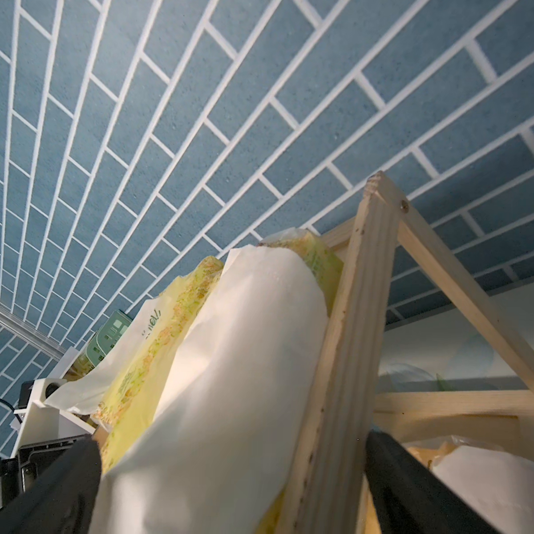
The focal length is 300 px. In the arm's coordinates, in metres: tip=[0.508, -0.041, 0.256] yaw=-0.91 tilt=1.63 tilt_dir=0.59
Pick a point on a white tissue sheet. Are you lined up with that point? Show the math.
White tissue sheet: at (231, 370)
Spot straight below the gripper: (226, 448)
Gap right in the image ≈ 0.015 m
Gap up in the image ≈ 0.013 m
Image right, in the arm's axes = (cos(yaw), sin(yaw)) = (cos(-0.91), sin(-0.91)) = (0.614, -0.790)
Image up, in the arm's axes = (-sin(yaw), cos(yaw)) = (0.790, 0.614)
Move = gap right · image right + gap up · image up = 0.015 · (0.614, -0.790) + 0.013 · (0.790, 0.614) = (0.019, -0.004) m
Target = tip + move = (0.508, -0.041) + (0.019, -0.004) = (0.527, -0.045) m
Distance to move = √(0.019² + (-0.004)²) = 0.019 m
Lined up (within 0.02 m)? 0.019 < 0.02, so yes
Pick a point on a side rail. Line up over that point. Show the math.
Side rail: at (342, 370)
Spot straight below the gripper: (226, 448)
Gap right in the image ≈ 0.039 m
Gap up in the image ≈ 0.014 m
Image right, in the arm's axes = (cos(yaw), sin(yaw)) = (cos(-0.91), sin(-0.91)) = (0.614, -0.790)
Image up, in the arm's axes = (-sin(yaw), cos(yaw)) = (0.790, 0.614)
Move = gap right · image right + gap up · image up = 0.039 · (0.614, -0.790) + 0.014 · (0.790, 0.614) = (0.035, -0.022) m
Target = tip + move = (0.508, -0.041) + (0.035, -0.022) = (0.543, -0.063) m
Distance to move = √(0.035² + (-0.022)²) = 0.041 m
Already lined up (within 0.02 m)? 0.041 ≥ 0.02, so no
